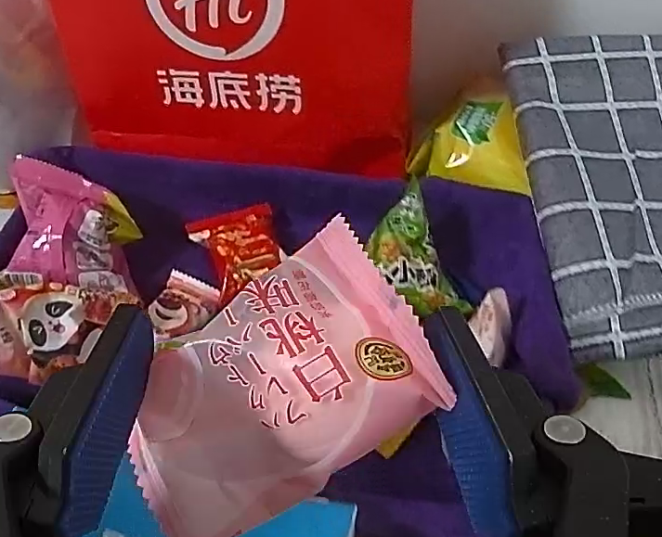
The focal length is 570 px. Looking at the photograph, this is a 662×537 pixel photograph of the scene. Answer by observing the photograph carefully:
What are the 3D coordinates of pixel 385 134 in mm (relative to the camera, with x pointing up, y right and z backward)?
(83, 35, -349)

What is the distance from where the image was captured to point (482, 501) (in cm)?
8.3

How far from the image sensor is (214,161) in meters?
0.37

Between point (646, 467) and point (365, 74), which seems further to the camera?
point (365, 74)

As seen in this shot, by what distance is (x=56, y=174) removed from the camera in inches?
12.89

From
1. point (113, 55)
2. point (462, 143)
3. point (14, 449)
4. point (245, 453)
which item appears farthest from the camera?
point (462, 143)

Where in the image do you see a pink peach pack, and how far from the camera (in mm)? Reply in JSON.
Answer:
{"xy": [277, 393], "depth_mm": 111}

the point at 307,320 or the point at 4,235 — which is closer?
the point at 307,320

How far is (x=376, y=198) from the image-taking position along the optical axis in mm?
361

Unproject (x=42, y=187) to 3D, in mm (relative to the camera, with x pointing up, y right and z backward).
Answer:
(45, -175, -314)

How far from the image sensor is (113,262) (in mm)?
324

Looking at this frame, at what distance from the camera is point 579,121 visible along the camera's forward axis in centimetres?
34.9

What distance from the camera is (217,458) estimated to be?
0.358 ft

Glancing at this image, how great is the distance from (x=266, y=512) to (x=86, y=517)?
4.2cm

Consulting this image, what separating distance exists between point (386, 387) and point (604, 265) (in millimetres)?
242

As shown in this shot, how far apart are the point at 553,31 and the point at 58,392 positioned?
0.43 meters

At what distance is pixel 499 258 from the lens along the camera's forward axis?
0.33m

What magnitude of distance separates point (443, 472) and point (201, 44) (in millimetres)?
271
